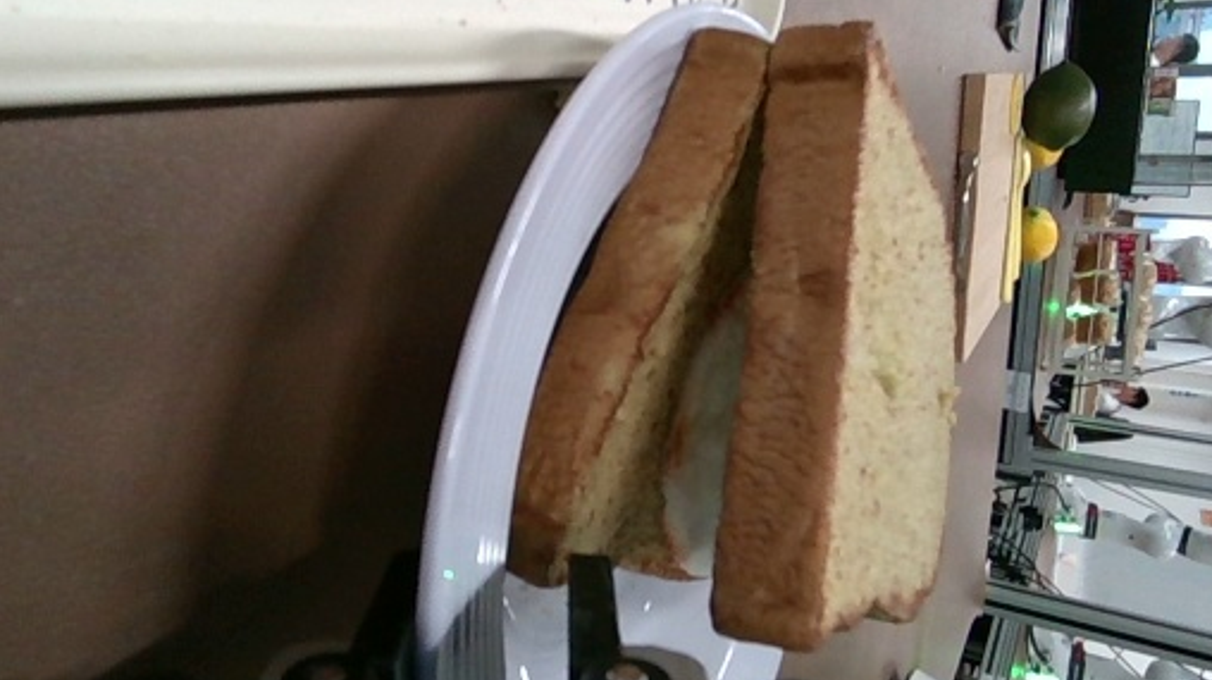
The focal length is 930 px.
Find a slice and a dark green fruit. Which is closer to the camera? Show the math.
Slice: at (831, 523), depth ≈ 15.4 cm
Dark green fruit: at (1060, 101), depth ≈ 89.2 cm
Depths: 15.4 < 89.2
Closer to the camera: slice
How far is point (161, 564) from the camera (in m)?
0.132
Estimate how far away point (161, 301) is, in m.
0.129
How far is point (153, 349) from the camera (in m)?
0.128
